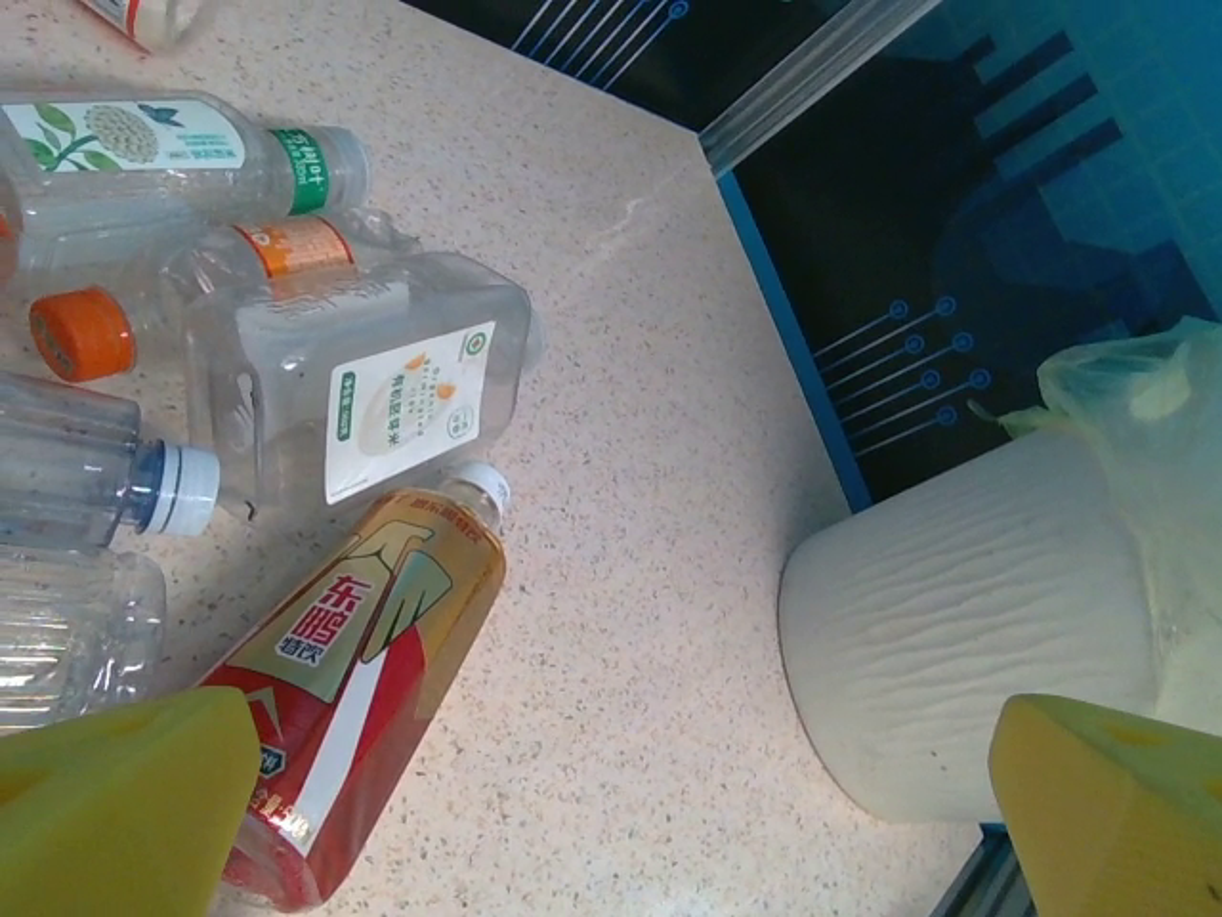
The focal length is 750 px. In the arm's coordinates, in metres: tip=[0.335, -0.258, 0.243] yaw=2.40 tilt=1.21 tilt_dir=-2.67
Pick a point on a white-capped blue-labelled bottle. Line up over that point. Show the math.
White-capped blue-labelled bottle: at (83, 476)
Where the gripper would land: (125, 858)
Error right in the image ~ -0.057 m
Error up in the image ~ 0.098 m
Image right, in the arm's axes = (cos(yaw), sin(yaw)) = (cos(2.40), sin(2.40)) = (-0.737, 0.675)
Image up, in the arm's axes = (-sin(yaw), cos(yaw)) = (-0.675, -0.737)
Move = error right * image right + error up * image up = -0.057 * (-0.737, 0.675) + 0.098 * (-0.675, -0.737) = (-0.024, -0.111) m
Target = tip + move = (0.335, -0.258) + (-0.024, -0.111) = (0.311, -0.369) m
Length of the move = sqrt((-0.024)**2 + (-0.111)**2) = 0.114 m
Lined up before moving (within 0.02 m)? 0.114 >= 0.02, so no
